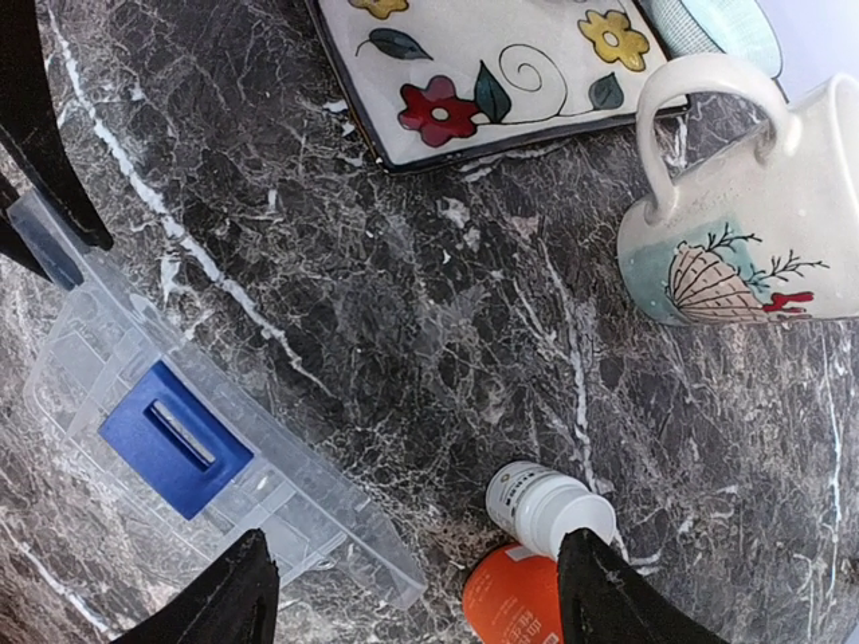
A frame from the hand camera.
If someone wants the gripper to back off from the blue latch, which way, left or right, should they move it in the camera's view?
right
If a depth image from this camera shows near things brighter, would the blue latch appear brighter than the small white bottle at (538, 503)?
yes
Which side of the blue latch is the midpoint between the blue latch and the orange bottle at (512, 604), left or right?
right
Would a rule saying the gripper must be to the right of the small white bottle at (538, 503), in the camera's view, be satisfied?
no
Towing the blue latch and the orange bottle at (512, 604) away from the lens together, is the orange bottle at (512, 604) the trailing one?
no
